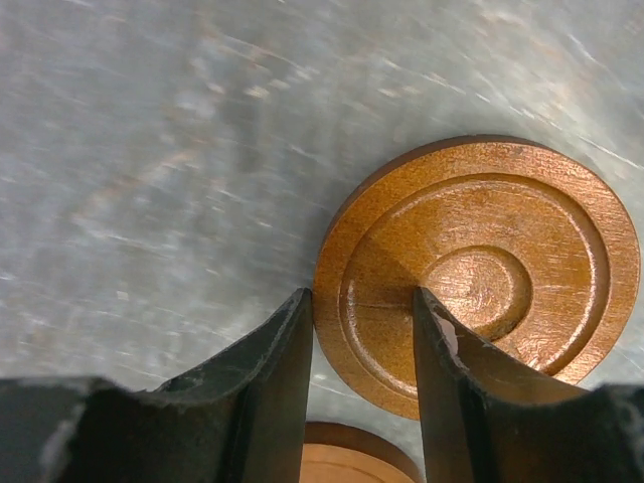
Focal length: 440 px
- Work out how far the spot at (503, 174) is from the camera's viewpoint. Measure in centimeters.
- approx. 12.5 centimeters
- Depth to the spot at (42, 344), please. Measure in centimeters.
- approx. 17.2 centimeters
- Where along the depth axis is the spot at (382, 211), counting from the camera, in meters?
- approx. 0.131 meters
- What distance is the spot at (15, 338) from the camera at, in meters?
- approx. 0.171 meters
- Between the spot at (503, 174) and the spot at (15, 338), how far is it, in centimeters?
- approx. 18.1 centimeters
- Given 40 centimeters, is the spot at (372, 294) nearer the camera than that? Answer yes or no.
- yes
